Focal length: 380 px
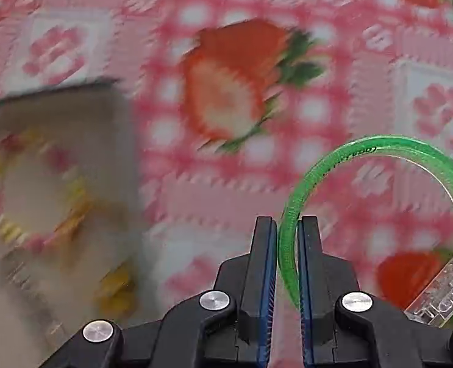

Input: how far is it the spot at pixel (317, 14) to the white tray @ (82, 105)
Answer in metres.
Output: 0.155 m or so.
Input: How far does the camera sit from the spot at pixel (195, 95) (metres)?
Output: I'd estimate 0.212 m.
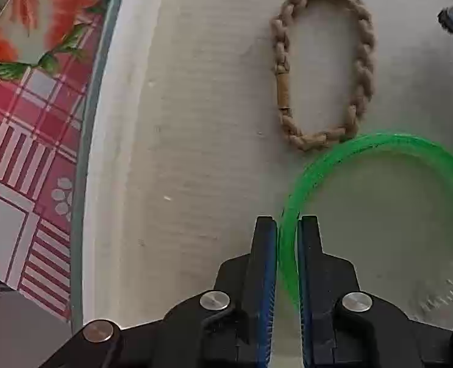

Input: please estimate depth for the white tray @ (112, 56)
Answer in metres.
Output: 0.120 m or so.
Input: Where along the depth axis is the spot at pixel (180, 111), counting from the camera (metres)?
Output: Around 0.141 m.
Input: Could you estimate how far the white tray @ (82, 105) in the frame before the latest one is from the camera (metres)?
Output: The depth is 0.190 m.
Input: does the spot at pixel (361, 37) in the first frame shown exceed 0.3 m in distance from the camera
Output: no
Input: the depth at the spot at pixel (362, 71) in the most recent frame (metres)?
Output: Its depth is about 0.128 m.
